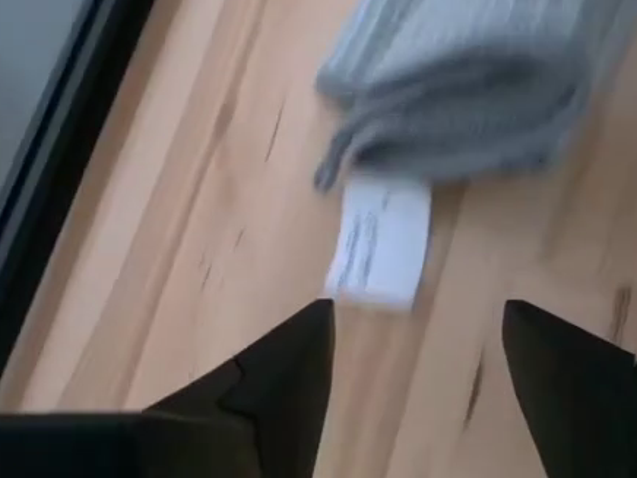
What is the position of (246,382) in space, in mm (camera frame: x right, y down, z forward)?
(-10, 21, 70)

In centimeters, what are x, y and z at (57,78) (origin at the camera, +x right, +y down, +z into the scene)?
(-11.8, -7.4, 23.3)

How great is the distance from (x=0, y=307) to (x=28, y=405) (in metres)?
0.044

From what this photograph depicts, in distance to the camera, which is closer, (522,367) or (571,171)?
(522,367)

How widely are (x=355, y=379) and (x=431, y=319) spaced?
3.6cm

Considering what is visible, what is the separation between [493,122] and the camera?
15.8 cm

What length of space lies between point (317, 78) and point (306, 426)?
0.158m

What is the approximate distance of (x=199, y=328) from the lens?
200 millimetres

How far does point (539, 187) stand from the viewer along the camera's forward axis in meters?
0.163

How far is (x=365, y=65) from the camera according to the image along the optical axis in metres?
0.188

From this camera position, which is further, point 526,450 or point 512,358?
point 526,450

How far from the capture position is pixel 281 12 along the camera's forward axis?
0.221 metres

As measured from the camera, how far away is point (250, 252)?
0.654ft

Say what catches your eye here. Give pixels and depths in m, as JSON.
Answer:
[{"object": "tag", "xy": [379, 239], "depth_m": 0.181}]

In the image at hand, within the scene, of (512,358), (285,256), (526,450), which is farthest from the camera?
(285,256)

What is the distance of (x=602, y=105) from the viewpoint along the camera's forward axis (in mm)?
161

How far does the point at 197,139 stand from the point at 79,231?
0.231ft

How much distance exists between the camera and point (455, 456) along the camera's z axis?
0.155 metres
